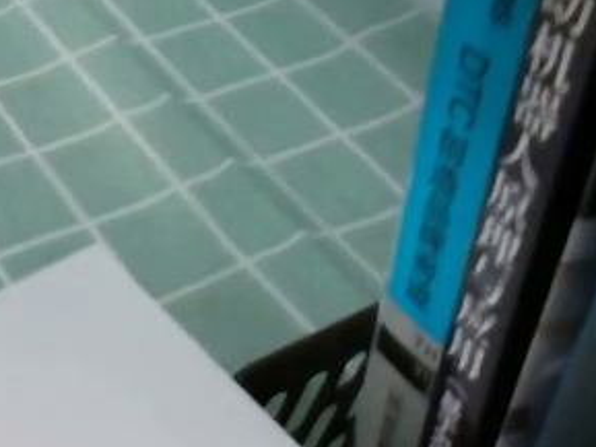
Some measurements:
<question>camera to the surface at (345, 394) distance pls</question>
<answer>33.2 centimetres.</answer>
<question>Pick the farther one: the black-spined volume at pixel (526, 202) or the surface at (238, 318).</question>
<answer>The surface at (238, 318), I'd say.</answer>
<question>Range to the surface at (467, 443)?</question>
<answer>Estimated at 25.9 centimetres.</answer>
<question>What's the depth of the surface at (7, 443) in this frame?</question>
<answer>25.8 centimetres, roughly.</answer>
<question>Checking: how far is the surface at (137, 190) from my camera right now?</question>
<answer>It's about 48.8 centimetres away.</answer>
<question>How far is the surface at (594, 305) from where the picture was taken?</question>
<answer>The depth is 22.2 centimetres.</answer>
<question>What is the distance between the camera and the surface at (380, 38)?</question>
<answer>58.0 centimetres.</answer>
